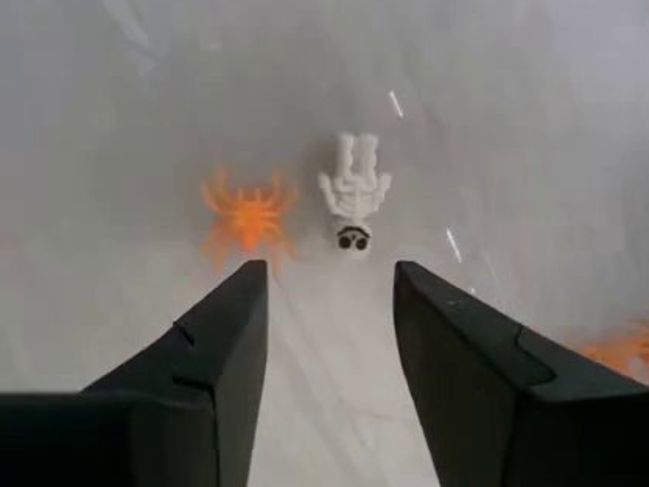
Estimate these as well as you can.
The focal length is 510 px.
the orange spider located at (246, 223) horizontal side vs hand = left
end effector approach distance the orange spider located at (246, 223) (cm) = 3.9
